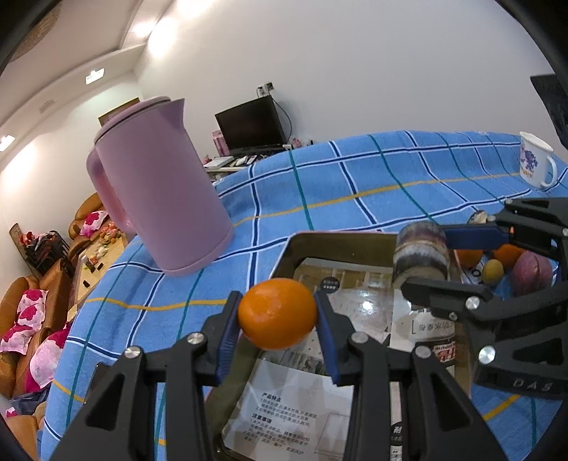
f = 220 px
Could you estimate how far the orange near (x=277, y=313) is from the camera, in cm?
~9.1 cm
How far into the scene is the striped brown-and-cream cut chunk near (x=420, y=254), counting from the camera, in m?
~0.103 m
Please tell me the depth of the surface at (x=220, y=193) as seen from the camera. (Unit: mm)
~387 mm
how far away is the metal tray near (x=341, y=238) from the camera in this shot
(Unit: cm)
~19.0 cm
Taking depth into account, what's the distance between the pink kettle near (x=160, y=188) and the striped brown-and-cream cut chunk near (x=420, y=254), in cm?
~25.5 cm
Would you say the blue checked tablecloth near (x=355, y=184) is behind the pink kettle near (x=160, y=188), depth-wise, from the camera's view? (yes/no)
yes
